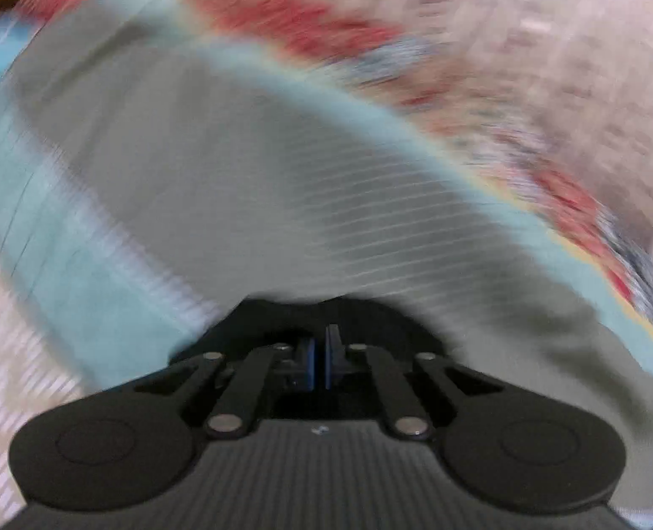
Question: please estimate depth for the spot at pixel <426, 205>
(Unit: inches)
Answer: 13.5 inches

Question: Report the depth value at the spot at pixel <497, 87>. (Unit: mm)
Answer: 781 millimeters

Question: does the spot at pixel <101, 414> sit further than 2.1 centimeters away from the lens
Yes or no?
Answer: Yes

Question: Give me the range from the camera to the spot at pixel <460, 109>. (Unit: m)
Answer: 0.630 meters

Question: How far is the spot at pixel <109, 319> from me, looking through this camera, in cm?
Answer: 20.2 centimeters

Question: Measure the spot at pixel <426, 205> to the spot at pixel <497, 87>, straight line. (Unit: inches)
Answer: 31.2 inches

